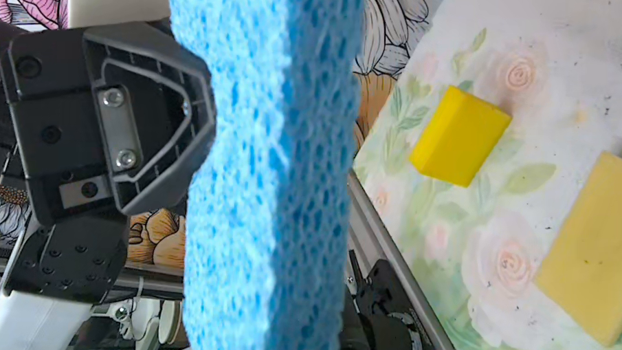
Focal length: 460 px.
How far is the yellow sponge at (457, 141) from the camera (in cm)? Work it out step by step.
True size: about 8.6 cm
Endpoints: (437, 178), (482, 99)
Size in the image = sqrt((482 - 437)^2 + (178 - 99)^2) = 91 px
Depth = focal length * true size / size in the image = 460 * 8.6 / 91 = 43.5 cm
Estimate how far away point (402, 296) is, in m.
0.521
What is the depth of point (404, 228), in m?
0.559
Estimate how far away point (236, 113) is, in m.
0.097
